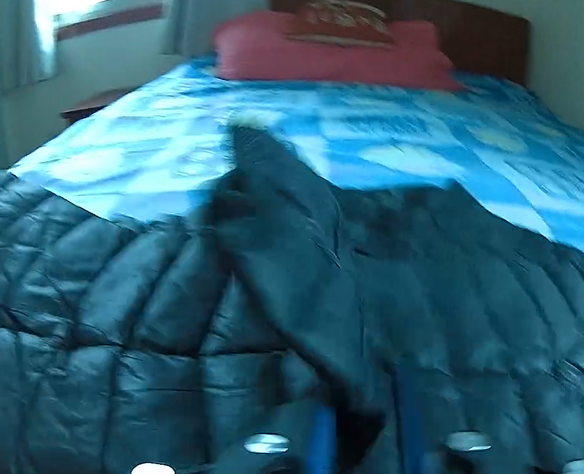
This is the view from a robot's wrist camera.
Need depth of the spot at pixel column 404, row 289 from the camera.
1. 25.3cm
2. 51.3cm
1. 25.3cm

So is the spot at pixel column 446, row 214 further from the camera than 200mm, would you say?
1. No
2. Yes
2. Yes

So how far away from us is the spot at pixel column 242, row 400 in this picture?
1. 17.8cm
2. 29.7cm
1. 17.8cm

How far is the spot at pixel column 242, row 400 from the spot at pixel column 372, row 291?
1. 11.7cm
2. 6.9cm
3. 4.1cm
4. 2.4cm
1. 11.7cm

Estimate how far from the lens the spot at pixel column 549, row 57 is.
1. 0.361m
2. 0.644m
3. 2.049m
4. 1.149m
4. 1.149m

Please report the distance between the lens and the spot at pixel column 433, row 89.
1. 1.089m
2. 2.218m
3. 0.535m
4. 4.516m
1. 1.089m

